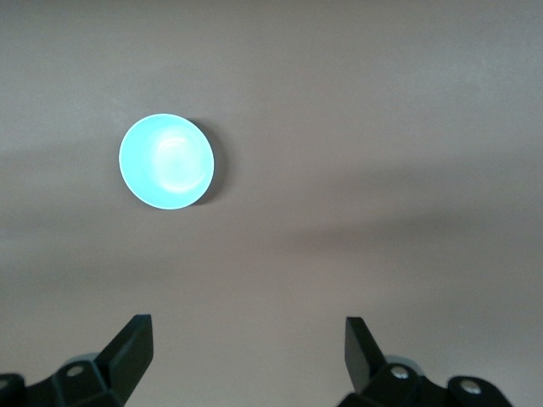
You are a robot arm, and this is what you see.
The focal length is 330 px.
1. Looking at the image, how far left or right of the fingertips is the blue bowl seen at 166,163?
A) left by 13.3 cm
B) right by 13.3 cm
A
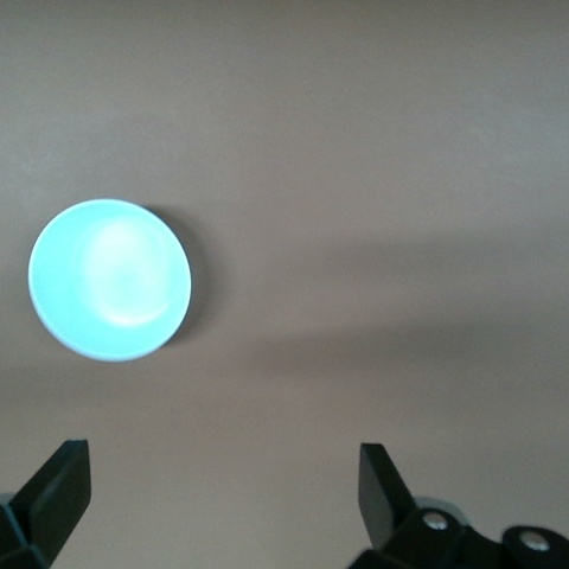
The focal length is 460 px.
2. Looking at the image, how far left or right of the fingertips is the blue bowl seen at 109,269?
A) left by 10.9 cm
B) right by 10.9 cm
A
